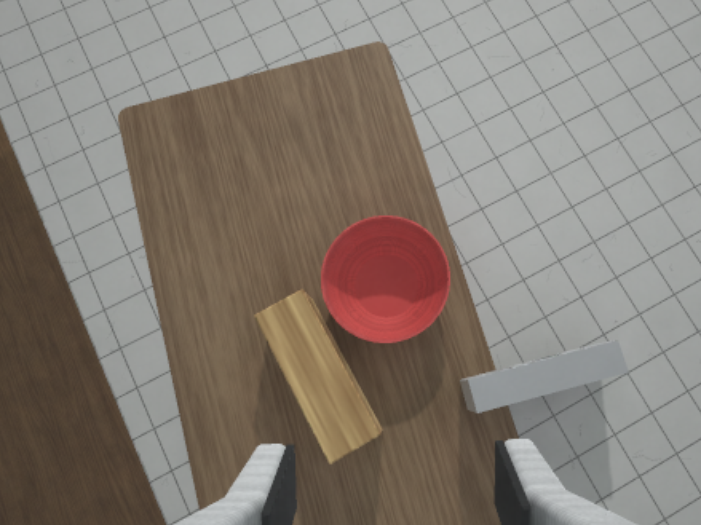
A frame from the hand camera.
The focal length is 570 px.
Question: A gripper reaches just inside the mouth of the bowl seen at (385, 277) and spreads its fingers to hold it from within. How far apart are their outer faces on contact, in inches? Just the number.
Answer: 3

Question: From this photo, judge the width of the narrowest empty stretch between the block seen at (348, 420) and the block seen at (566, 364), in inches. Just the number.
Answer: 2

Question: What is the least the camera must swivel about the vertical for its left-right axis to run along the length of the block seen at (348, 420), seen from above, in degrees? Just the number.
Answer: 62

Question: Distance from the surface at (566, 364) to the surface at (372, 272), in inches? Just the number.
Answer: 6

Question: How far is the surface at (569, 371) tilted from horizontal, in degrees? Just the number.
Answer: 0

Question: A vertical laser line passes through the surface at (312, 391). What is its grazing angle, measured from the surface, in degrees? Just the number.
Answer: 90

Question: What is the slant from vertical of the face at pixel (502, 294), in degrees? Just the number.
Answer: 90

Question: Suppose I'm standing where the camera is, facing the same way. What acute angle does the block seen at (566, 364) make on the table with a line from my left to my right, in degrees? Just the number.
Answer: 13

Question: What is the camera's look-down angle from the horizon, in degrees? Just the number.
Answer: 77

